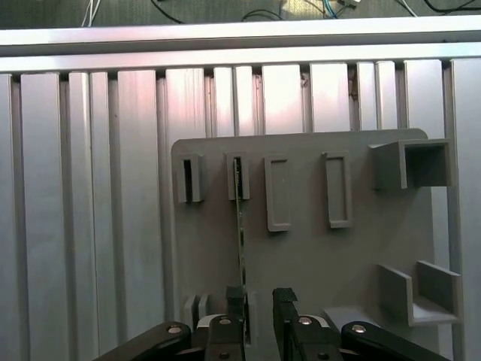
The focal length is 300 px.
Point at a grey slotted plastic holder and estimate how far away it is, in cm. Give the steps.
Pixel: (336, 204)
Opposite edges: (176, 251), (432, 240)
Apparent size = sqrt((432 - 176)^2 + (251 - 240)^2) = 256 px
Physical size ≈ 20.6 cm
Depth = focal length * physical size / apparent size = 300 * 20.6 / 256 = 24.1 cm
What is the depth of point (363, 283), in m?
0.237
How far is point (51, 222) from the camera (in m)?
0.241
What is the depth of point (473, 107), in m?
0.247
